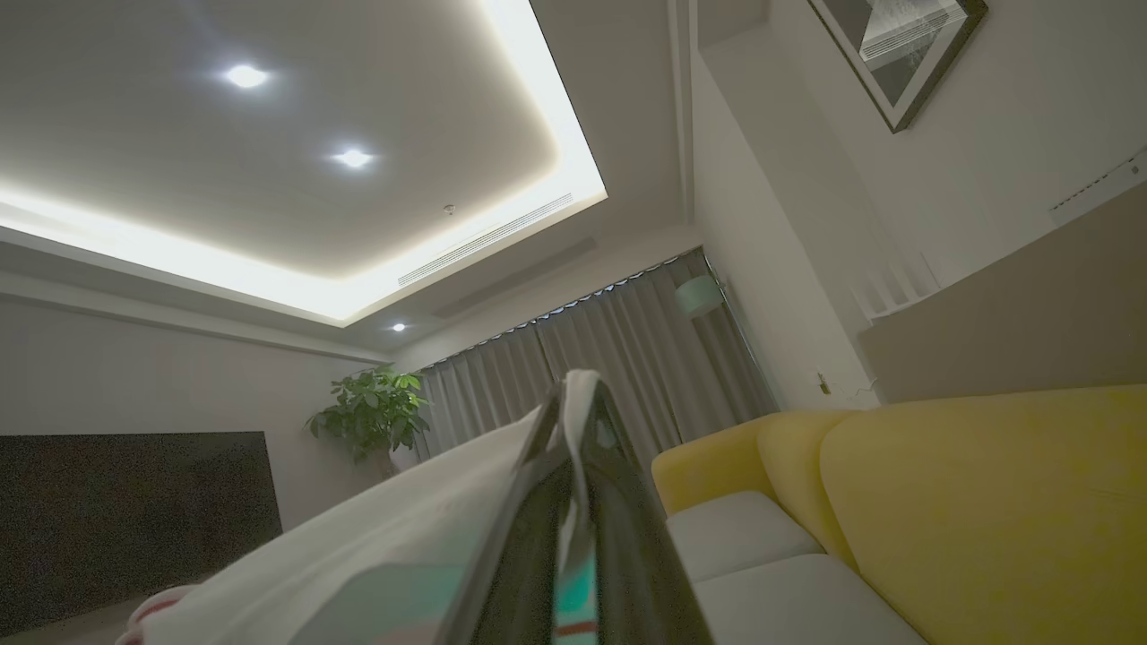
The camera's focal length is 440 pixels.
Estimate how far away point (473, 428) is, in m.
3.808
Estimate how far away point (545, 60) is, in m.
1.949
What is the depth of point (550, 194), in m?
2.943
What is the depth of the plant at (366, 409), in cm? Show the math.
Physical size ≈ 58.4 cm
Opposite edges: (356, 373), (377, 449)
Size in the image = √((377 − 356)² + (449 − 373)²) = 79 px
Distance = focal length × physical size ÷ size in the image = 440 × 58.4 ÷ 79 = 325.3 cm
